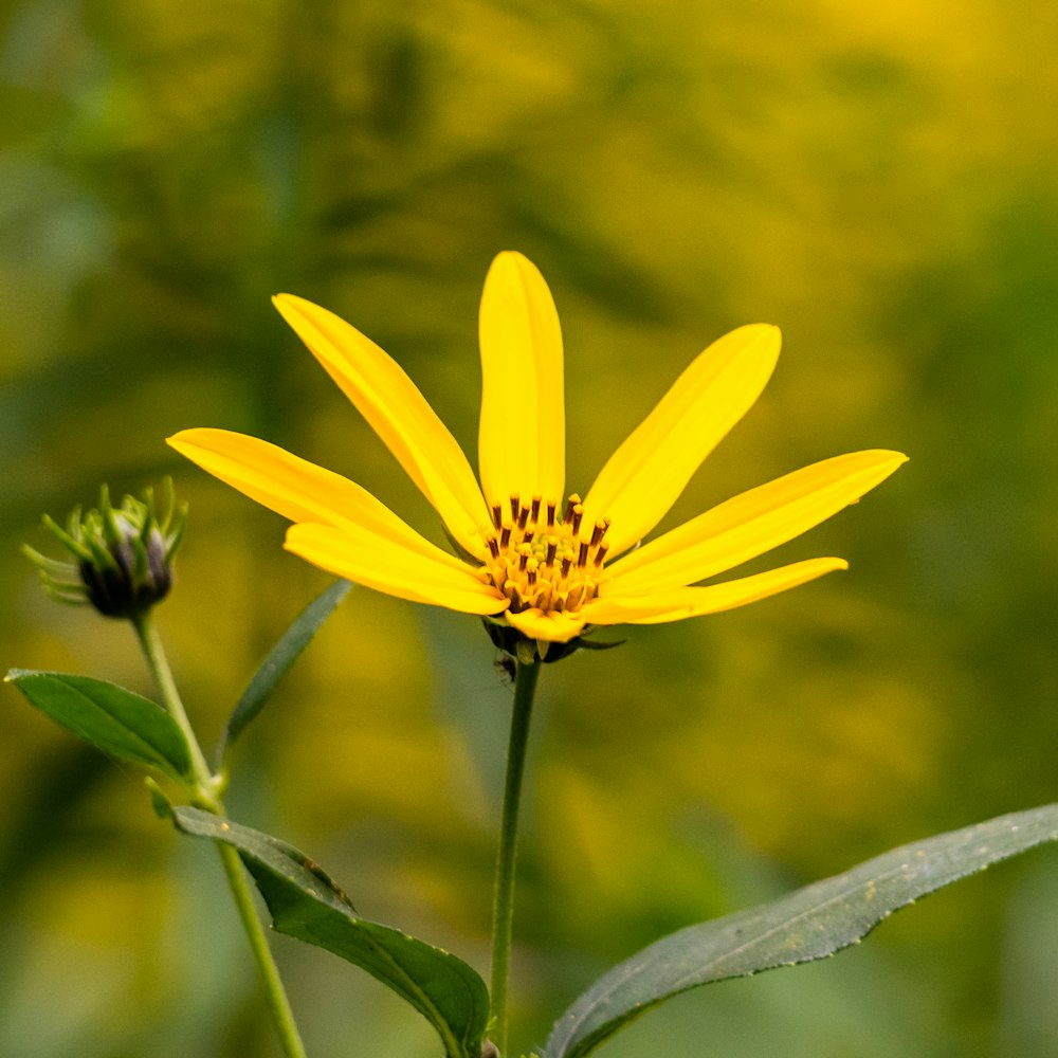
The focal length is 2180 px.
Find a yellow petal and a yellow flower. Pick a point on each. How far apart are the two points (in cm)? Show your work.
Yellow petal: pixel (749, 523), depth ≈ 20.1 cm
Yellow flower: pixel (524, 480), depth ≈ 22.2 cm
Difference across the image ≈ 2.1 cm
Depth difference = 22.2 - 20.1 = 2.1 cm
Distance = √(difference across the image² + depth difference²) = √(2.1² + 2.1²) = 3.0 cm
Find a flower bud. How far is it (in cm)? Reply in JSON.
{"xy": [114, 555], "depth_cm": 20.5}
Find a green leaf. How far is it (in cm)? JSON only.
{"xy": [280, 661], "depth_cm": 19.5}
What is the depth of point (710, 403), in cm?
21.1
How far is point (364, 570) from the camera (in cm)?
17.3
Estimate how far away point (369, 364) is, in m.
0.198
